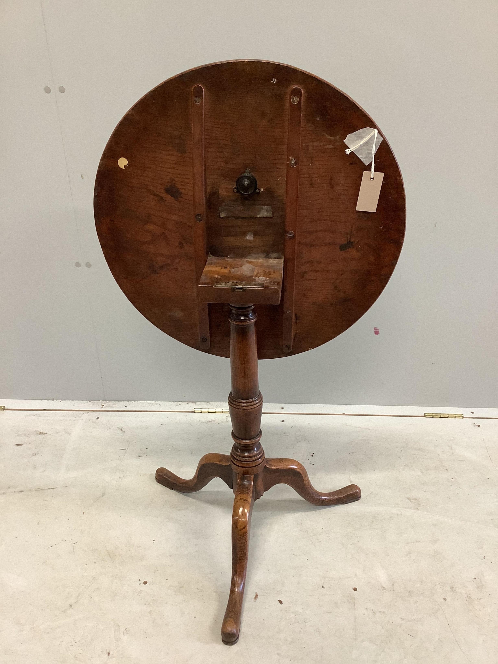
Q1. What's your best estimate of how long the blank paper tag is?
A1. 9 cm

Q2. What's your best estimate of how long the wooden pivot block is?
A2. 16 cm

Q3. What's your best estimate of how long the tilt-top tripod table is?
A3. 120 cm

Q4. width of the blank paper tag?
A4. 4 cm

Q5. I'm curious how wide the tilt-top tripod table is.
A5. 62 cm

